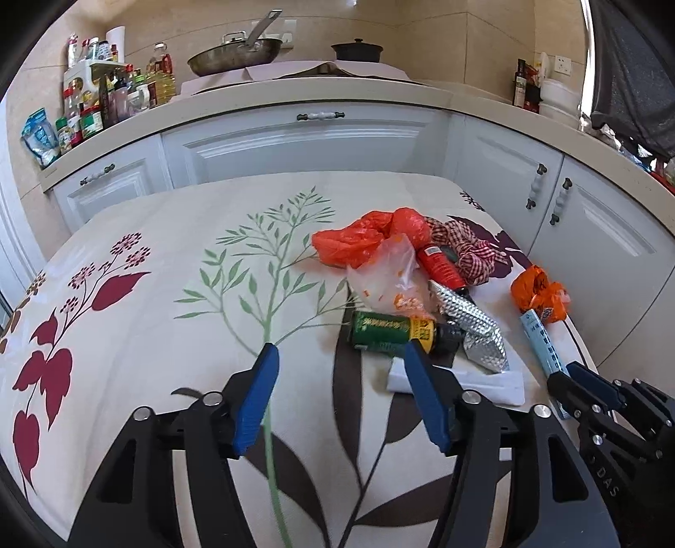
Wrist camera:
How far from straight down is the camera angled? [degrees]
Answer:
49
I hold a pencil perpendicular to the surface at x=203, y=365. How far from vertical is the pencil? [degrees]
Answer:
0
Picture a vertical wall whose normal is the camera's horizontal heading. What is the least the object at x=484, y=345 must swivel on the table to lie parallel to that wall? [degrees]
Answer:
52
